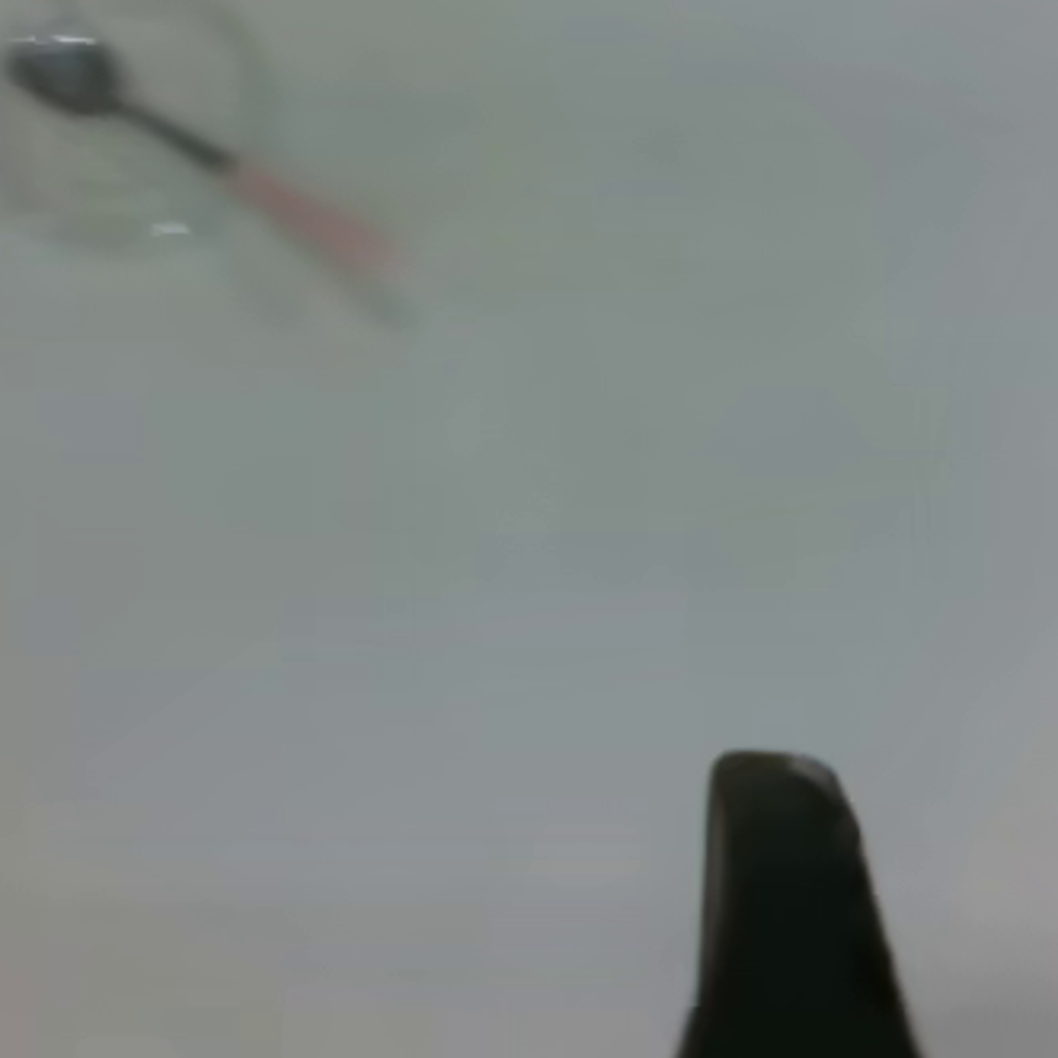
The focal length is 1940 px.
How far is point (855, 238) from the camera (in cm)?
54.2
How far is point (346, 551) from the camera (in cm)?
52.9
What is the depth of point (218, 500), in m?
0.54
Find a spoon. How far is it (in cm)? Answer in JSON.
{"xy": [71, 71], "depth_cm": 57.2}
